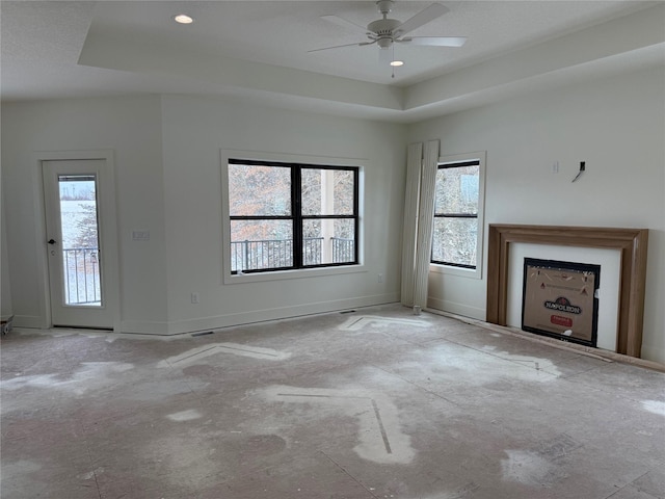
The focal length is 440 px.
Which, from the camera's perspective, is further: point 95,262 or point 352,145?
point 352,145

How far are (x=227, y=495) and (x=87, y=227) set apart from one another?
4071 millimetres

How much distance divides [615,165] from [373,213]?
3.11 meters

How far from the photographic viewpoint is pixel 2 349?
4.54 metres

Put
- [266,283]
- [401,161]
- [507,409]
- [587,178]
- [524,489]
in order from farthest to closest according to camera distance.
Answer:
1. [401,161]
2. [266,283]
3. [587,178]
4. [507,409]
5. [524,489]

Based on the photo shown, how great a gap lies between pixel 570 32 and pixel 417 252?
3.34 metres

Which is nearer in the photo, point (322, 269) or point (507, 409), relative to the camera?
point (507, 409)

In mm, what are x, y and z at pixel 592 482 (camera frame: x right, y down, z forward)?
(1402, 1257, 2375)

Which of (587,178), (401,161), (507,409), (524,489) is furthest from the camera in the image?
(401,161)

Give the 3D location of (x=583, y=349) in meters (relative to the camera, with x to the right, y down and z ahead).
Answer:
(2.56, 1.02, 4.49)

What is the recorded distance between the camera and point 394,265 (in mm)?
6828

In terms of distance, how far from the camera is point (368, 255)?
21.5 feet

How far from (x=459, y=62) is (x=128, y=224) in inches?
163

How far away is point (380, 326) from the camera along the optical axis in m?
5.49

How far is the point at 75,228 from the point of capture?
524cm

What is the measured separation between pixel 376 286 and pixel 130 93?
411cm

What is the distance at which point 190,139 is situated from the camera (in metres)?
5.09

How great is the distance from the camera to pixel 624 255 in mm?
4262

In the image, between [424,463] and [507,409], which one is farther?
[507,409]

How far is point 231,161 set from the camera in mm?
5438

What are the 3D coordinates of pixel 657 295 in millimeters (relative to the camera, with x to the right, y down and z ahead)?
(3047, 434, 4137)

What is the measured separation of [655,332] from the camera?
4168 mm

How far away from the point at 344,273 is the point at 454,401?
319 centimetres
